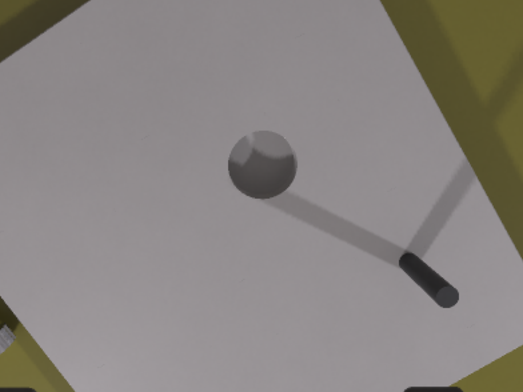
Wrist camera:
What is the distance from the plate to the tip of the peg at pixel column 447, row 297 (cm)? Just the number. 3
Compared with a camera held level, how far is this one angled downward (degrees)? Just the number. 76
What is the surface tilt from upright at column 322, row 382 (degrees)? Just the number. 90
